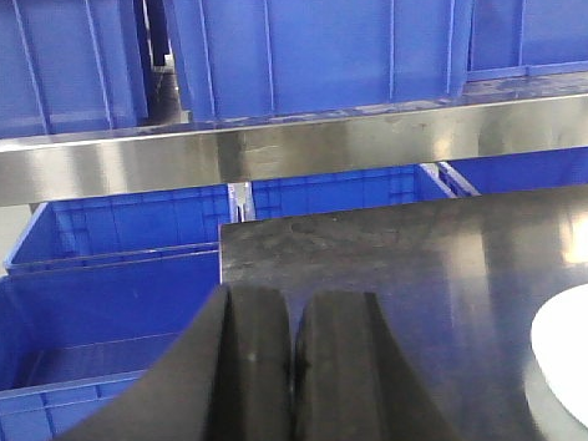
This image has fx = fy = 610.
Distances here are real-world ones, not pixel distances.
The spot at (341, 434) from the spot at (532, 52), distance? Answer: ~82.4 centimeters
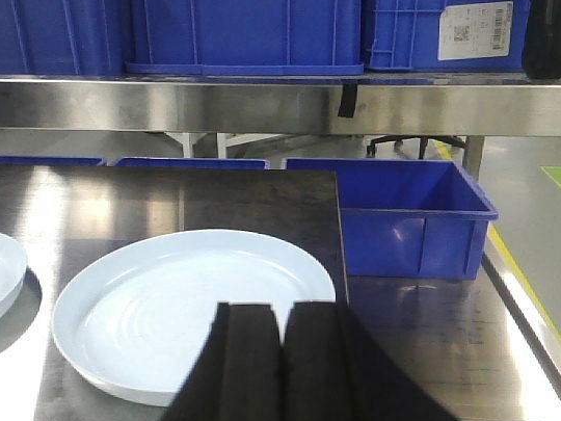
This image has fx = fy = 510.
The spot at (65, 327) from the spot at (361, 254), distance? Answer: ~87.8 centimeters
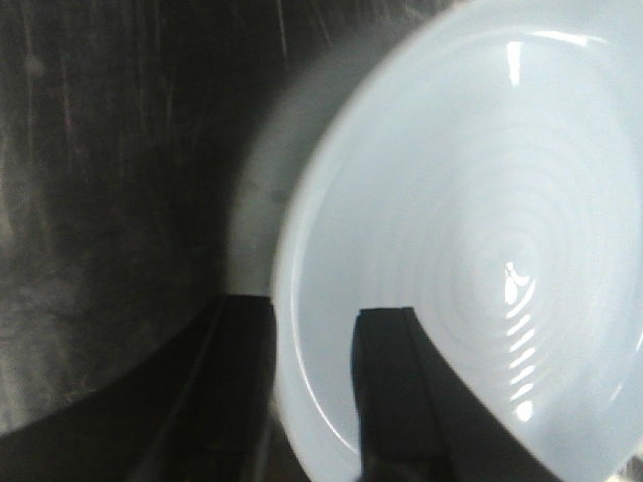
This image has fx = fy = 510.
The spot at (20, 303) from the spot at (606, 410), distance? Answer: ~21.2 centimeters
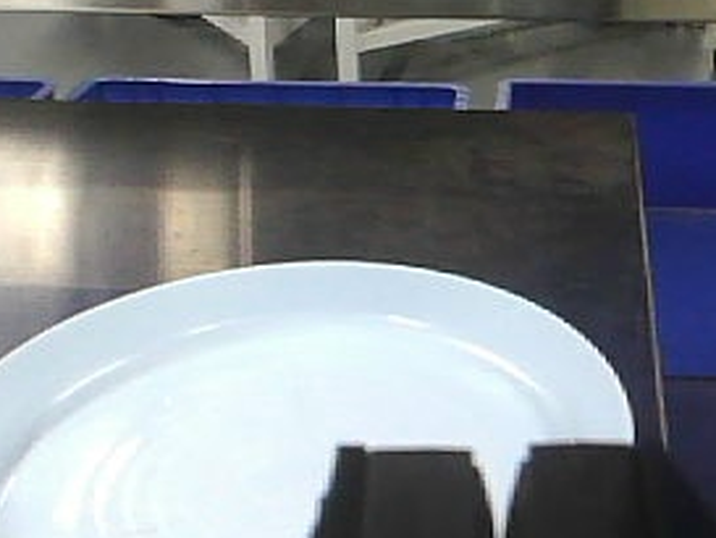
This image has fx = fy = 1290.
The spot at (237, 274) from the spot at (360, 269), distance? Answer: ~4.0 centimeters
